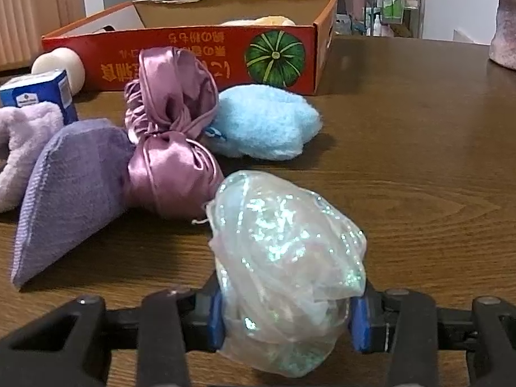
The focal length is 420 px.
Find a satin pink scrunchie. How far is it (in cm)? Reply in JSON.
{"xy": [174, 95], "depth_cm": 25.0}
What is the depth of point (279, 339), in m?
0.11
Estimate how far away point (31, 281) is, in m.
0.20
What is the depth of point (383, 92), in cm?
41.6
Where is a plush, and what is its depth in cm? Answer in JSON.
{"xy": [264, 123], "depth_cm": 28.4}
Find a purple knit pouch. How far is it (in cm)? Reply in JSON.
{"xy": [74, 194], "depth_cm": 18.7}
